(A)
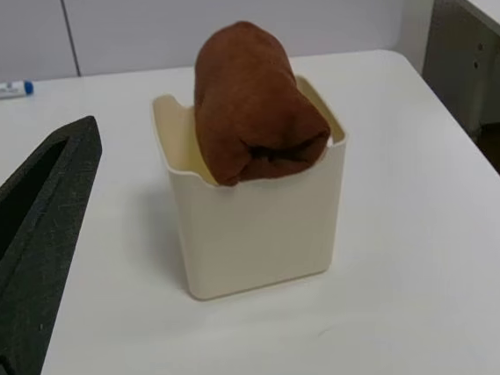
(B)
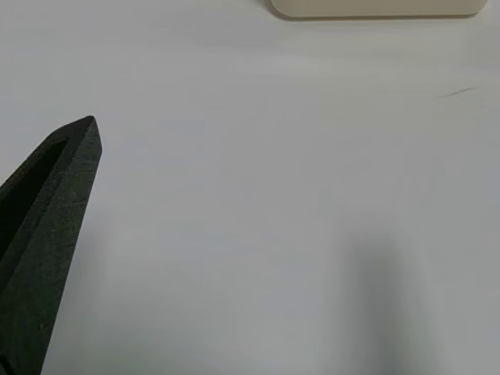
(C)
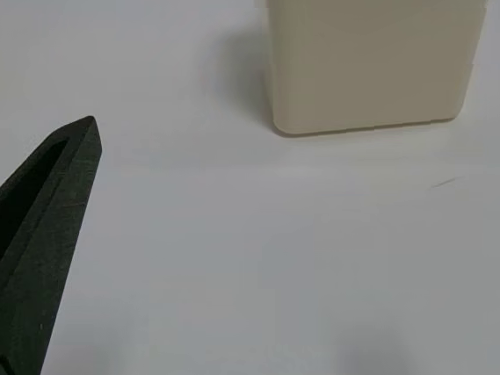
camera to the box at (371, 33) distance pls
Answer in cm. Somewhere near 27.7 centimeters.
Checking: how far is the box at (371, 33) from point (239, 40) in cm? approx 16.0 centimeters
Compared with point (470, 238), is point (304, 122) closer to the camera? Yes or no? no
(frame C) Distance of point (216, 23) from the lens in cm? Its depth is about 44.2 centimeters.
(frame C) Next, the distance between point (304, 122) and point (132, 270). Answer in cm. ~12.3 centimeters
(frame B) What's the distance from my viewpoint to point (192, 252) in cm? About 20.1 centimeters.
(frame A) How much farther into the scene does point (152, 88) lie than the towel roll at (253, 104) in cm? Looks like 33.6 centimeters.
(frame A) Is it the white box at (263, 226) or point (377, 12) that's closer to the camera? The closer one is the white box at (263, 226).
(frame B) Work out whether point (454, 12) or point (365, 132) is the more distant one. Point (454, 12) is the more distant one.
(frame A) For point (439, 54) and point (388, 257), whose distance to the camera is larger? Point (439, 54) sits farther back.
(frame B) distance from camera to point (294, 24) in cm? Depth: 27.2 centimeters.
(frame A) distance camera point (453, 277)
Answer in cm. Somewhere near 43.1 centimeters.
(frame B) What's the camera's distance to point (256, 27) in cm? Somewhere near 27.0 centimeters.
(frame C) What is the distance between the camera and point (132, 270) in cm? About 25.5 centimeters from the camera.
